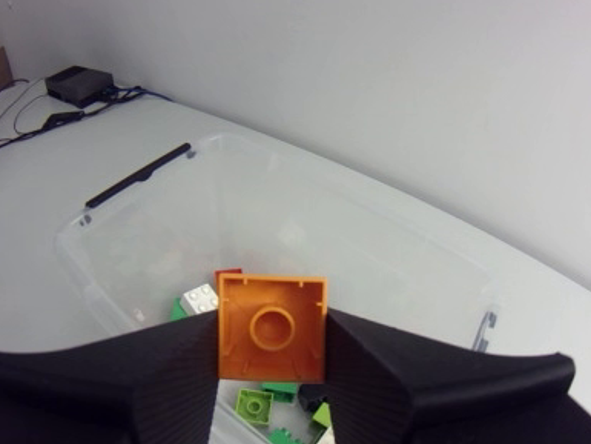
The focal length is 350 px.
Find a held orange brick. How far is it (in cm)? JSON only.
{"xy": [272, 328], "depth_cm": 9.7}
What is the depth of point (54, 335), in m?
0.341
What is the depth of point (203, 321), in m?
0.083
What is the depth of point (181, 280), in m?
0.369
